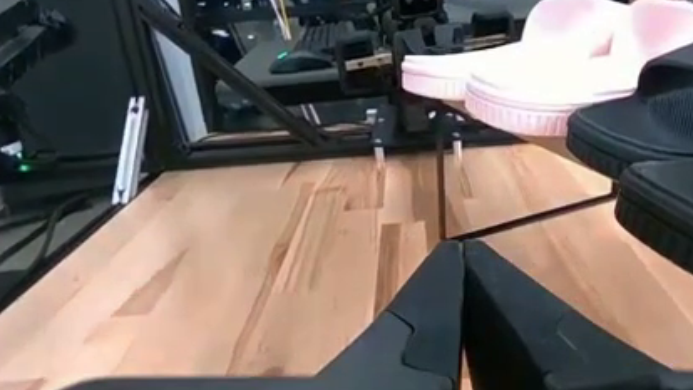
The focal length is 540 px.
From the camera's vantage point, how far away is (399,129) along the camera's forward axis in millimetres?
768

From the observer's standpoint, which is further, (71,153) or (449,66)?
(71,153)

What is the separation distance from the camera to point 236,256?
53.6 centimetres

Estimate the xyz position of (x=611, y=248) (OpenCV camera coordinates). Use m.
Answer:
(0.234, 0.048, 0.453)

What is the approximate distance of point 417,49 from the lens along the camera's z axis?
1.747 feet

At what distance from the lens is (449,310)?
0.07m

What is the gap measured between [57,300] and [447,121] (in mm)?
504

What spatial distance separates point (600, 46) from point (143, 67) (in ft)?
1.94

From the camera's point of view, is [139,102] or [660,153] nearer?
[660,153]

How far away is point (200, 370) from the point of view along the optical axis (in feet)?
1.27

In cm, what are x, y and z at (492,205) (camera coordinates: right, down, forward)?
(15.7, 1.1, 56.6)

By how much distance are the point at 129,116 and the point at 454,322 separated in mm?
769

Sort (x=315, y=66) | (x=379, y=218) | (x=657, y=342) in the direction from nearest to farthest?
1. (x=657, y=342)
2. (x=379, y=218)
3. (x=315, y=66)

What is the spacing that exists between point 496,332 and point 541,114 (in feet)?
0.75

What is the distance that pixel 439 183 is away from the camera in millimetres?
625

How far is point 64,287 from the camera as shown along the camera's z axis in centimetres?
52.5

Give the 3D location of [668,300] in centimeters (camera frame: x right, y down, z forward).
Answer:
(23.8, 7.9, 37.7)

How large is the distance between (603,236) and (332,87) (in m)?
0.70

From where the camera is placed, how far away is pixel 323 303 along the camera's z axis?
0.44m

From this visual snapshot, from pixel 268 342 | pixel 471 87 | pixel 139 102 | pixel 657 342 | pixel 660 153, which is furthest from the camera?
pixel 139 102

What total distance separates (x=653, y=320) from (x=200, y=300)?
0.35 meters

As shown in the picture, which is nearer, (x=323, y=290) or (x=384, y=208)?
(x=323, y=290)

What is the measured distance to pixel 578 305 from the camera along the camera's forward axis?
387mm
